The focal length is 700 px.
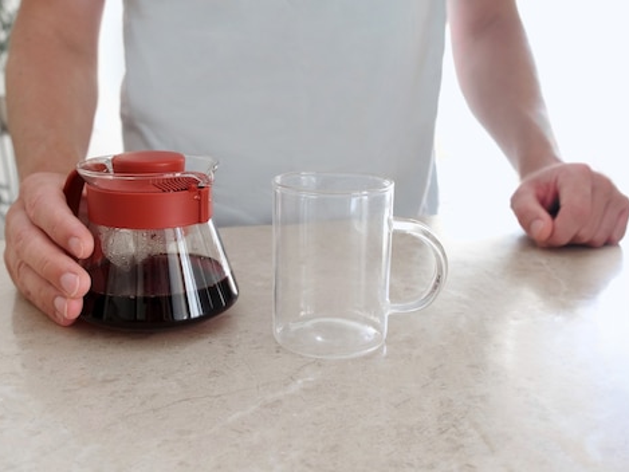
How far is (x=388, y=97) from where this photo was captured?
114cm

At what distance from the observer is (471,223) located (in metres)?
1.05

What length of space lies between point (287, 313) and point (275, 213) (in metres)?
0.09

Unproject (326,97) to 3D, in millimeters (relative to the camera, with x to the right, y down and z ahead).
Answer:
(19, -216, 1093)

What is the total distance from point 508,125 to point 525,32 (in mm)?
193

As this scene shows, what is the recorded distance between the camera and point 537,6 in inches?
123

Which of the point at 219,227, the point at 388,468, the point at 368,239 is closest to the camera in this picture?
the point at 388,468

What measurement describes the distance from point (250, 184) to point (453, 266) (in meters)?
0.38

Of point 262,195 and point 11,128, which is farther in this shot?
point 262,195

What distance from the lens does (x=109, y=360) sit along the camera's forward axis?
56 centimetres

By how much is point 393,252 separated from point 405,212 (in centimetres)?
32

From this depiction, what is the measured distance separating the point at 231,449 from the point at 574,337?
350mm

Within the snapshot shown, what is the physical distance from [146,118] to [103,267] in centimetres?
54

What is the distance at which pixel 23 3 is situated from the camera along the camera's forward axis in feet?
3.21

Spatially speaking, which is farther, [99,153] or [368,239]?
[99,153]

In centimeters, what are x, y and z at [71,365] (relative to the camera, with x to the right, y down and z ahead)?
(-19, 10, 55)

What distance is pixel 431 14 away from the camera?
1175 millimetres

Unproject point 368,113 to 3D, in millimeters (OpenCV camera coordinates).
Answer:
(86, -196, 1122)

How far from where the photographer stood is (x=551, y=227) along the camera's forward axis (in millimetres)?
905

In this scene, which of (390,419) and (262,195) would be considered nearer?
(390,419)

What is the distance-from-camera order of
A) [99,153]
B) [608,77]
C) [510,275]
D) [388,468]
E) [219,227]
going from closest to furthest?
[388,468] → [510,275] → [219,227] → [99,153] → [608,77]

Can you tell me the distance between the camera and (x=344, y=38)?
1.09 meters

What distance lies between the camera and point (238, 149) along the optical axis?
1079mm
